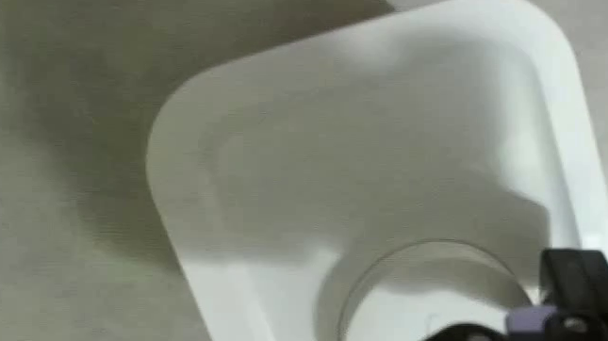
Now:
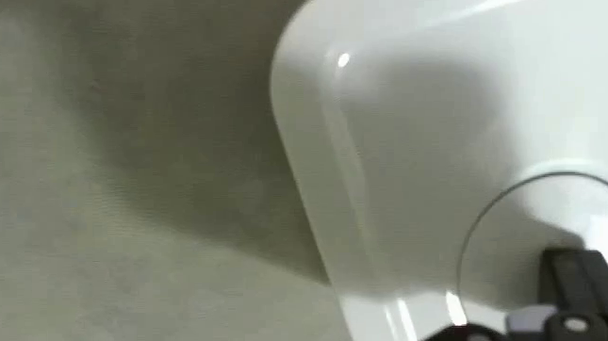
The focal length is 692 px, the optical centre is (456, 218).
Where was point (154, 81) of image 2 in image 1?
[148, 120]
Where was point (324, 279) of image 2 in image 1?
hidden
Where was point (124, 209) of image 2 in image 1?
[114, 237]
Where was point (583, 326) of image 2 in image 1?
on the gripper
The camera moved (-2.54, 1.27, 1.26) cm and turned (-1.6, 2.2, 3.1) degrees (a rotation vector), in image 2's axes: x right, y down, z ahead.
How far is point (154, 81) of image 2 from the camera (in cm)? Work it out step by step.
Same point in image 1: (148, 120)
Lens distortion: small
Corrected for the turn = (148, 120) rotated by (1.6, -2.2, -3.1) degrees = (109, 116)
Disparity in x = 109 − 154 = -45 px
Pixels from centre = 109 − 456 = -347 px
Depth = (focal length × move right − pixels from centre × move ahead) ÷ disparity = (692 × (-2.54) − (-347) × 1.26) ÷ (-45) = (-1757.68 − (-437.22)) ÷ (-45) = -1320.46 ÷ (-45) = 29.3 cm
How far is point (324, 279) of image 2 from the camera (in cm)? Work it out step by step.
Same point in image 1: hidden, so can't triangulate
Estimated depth ≈ 33.2 cm
